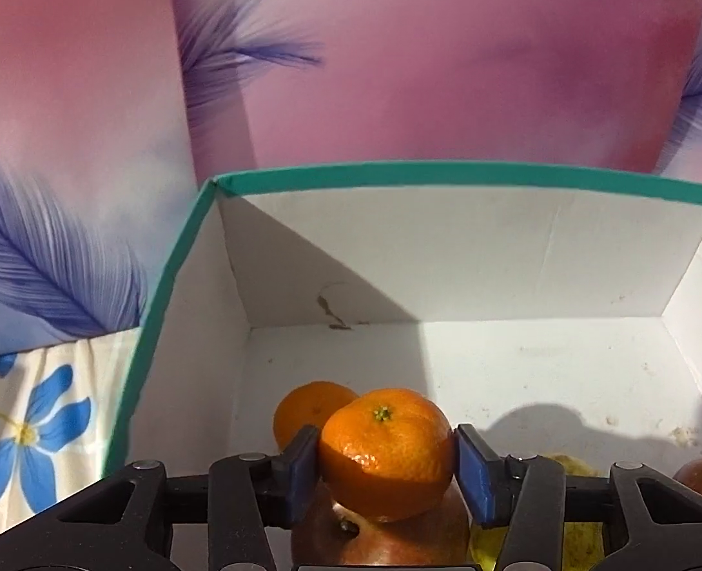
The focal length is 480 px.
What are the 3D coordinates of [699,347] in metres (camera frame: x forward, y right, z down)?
(0.240, 0.216, 0.035)

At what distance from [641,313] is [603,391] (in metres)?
0.07

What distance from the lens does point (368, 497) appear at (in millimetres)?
120

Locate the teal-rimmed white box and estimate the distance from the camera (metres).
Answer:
[467, 173], 0.220 metres

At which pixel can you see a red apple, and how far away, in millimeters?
(377, 535), 147 millimeters

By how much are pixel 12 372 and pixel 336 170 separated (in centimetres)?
26.0

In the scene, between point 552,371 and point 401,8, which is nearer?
point 401,8

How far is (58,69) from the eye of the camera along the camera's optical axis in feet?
0.63

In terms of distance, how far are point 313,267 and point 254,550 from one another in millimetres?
199

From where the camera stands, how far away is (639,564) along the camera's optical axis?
5.3 cm

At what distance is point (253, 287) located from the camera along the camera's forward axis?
0.872 ft

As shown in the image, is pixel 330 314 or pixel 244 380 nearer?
pixel 244 380

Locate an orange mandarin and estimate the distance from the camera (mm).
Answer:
(383, 452), 118 mm

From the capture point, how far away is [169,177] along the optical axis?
249 mm

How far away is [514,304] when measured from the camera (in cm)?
27.7

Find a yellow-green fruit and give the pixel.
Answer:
(577,538)

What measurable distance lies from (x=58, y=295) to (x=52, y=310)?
14mm

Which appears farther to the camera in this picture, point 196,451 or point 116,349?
point 116,349

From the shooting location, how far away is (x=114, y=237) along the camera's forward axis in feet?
0.85

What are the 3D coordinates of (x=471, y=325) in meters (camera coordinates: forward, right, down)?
(0.283, 0.072, 0.024)

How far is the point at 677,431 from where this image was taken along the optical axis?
0.716 feet
